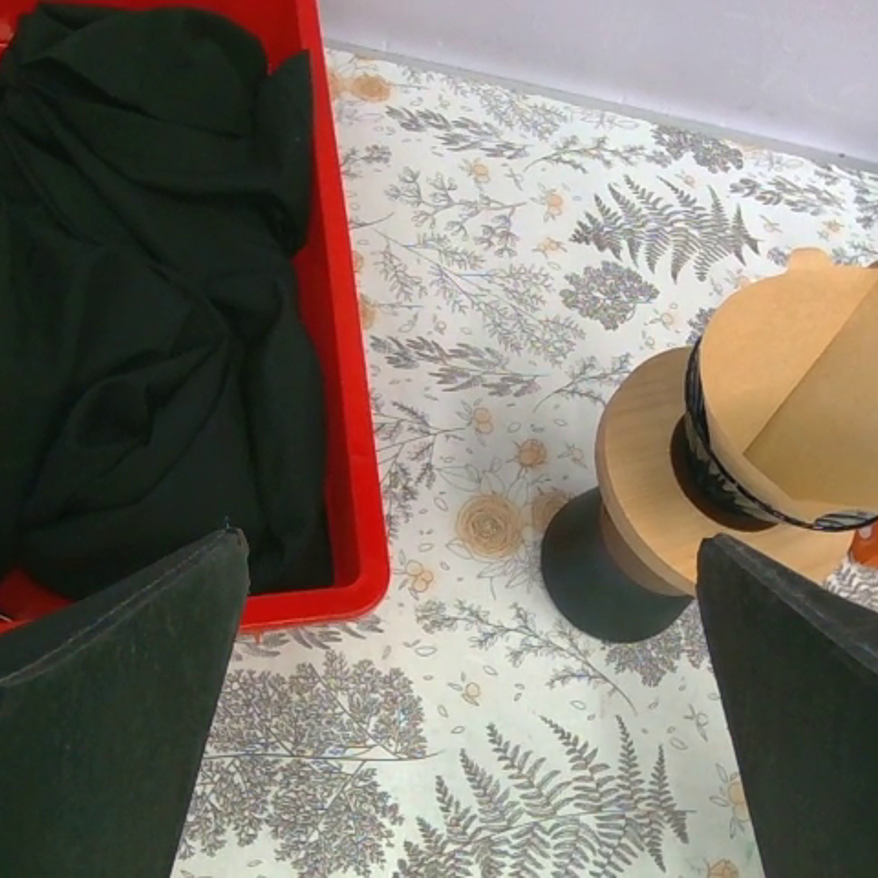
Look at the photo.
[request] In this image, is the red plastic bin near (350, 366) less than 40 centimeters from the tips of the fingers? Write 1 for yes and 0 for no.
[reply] 1
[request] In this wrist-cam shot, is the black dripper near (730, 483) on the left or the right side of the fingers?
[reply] Right.
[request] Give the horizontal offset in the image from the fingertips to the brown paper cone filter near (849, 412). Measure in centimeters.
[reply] 14.5 centimeters right.
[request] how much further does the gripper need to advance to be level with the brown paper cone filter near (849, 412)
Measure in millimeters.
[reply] 126 millimeters.
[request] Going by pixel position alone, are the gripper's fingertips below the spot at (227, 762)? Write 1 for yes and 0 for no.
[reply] 0.
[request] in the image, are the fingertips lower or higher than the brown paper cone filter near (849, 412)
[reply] Lower.
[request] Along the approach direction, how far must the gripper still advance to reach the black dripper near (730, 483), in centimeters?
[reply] 8.5 centimeters.
